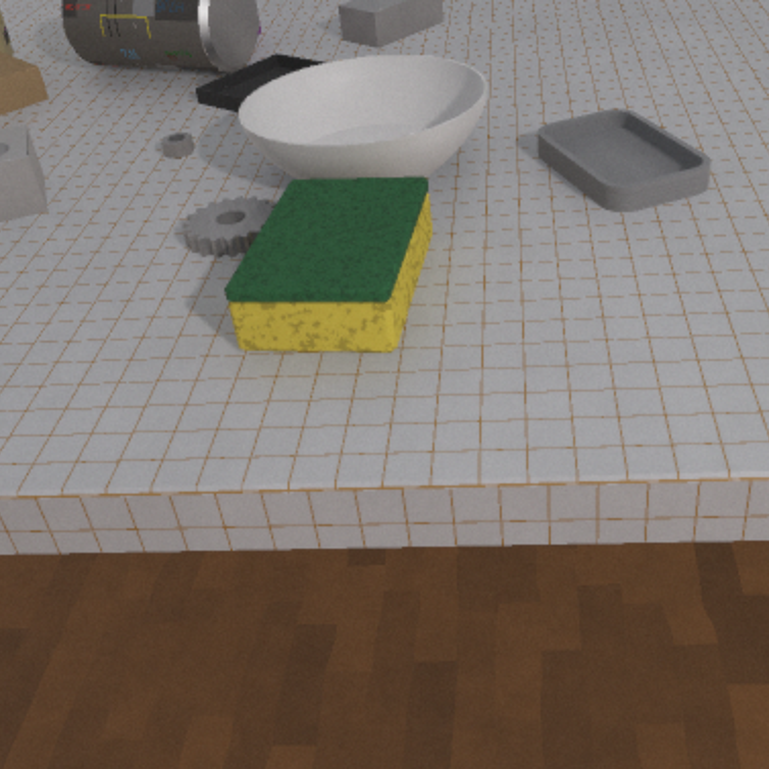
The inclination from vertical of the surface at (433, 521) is 0 degrees.
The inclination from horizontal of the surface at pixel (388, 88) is 56 degrees.
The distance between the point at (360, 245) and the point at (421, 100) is 18.7 cm.
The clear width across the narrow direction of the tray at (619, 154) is 4.9 cm.
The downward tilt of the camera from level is 36 degrees.
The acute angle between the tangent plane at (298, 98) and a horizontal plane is 60 degrees.
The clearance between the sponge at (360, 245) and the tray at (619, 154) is 7.8 cm.
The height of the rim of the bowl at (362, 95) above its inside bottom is 3.1 cm.
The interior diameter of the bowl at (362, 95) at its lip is 12.2 cm.
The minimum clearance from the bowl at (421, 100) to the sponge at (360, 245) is 1.5 cm.
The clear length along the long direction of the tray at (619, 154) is 8.2 cm.
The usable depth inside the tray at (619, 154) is 0.9 cm.
